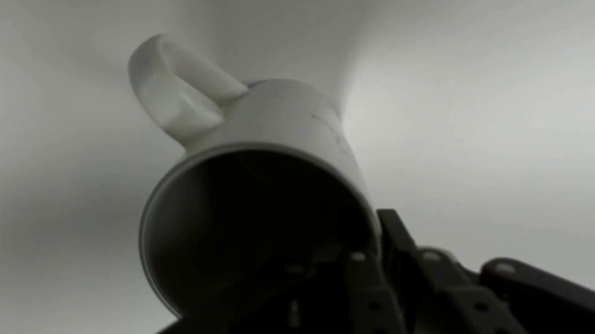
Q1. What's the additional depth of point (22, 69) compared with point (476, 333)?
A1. About 163 millimetres.

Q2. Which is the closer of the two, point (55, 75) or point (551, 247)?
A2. That's point (55, 75).

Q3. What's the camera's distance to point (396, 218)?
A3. Roughly 156 millimetres.

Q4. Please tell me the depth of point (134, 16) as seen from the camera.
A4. The depth is 235 millimetres.

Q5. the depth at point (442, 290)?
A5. Roughly 106 millimetres from the viewpoint.

